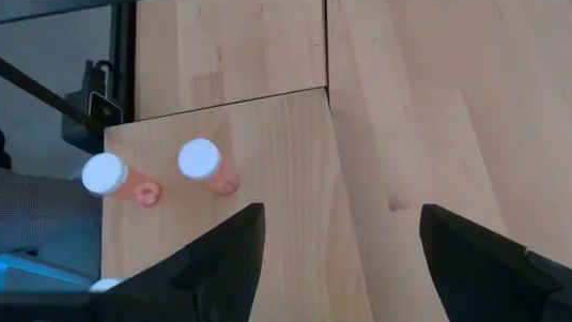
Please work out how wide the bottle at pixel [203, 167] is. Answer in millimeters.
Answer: 22 millimeters
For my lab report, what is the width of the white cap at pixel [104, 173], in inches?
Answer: 1.1 inches
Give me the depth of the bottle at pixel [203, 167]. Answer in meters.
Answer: 0.220 meters
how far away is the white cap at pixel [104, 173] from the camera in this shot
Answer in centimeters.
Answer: 22.1 centimeters
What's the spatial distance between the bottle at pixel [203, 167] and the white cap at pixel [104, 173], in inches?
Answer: 2.6 inches
